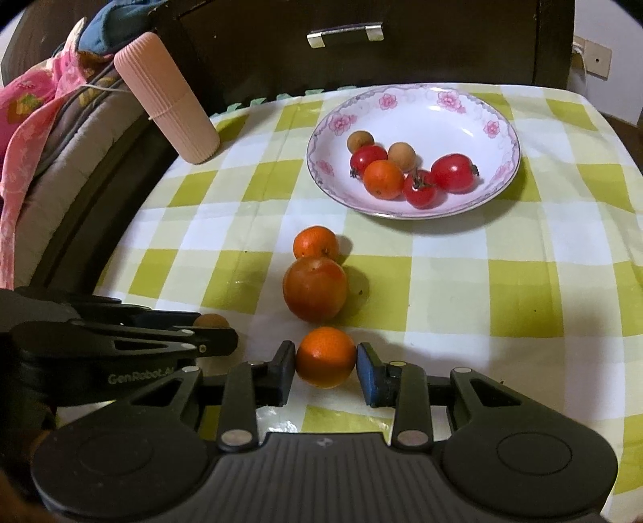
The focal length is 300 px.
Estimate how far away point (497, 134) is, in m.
0.21
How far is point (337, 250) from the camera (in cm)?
21.7
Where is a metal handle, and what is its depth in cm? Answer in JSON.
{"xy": [345, 34], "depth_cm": 25.6}
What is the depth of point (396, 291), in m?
0.20
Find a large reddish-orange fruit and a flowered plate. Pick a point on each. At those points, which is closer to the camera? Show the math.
Large reddish-orange fruit: at (316, 289), depth ~ 18.1 cm
Flowered plate: at (446, 120), depth ~ 24.8 cm
Depths: 18.1 < 24.8
Answer: large reddish-orange fruit
